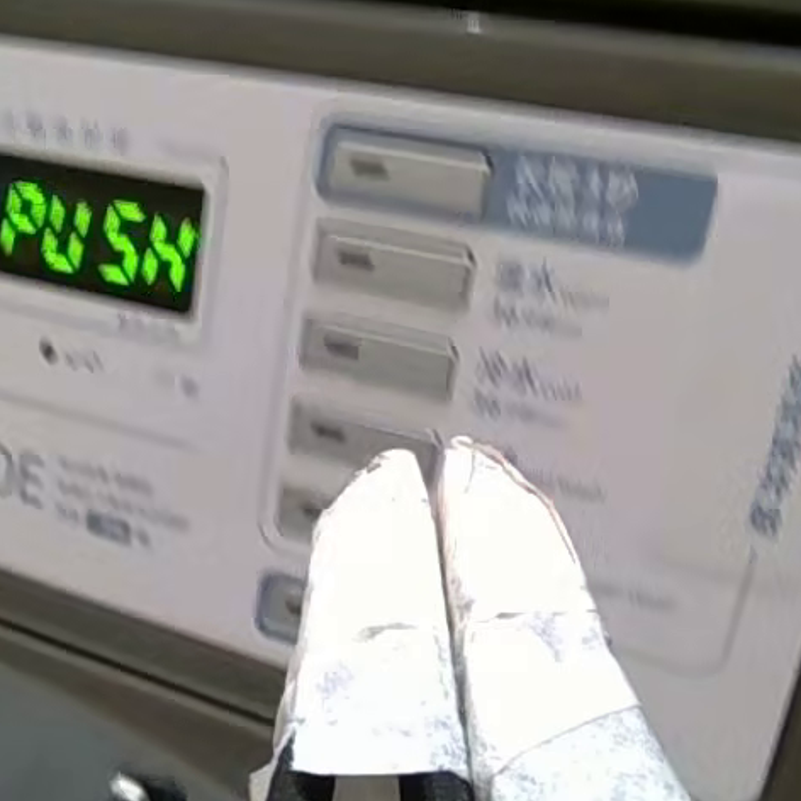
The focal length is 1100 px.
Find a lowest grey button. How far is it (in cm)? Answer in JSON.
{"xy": [364, 350], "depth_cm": 19.3}
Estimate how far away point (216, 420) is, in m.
0.208
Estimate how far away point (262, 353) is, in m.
0.201
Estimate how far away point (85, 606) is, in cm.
23.5
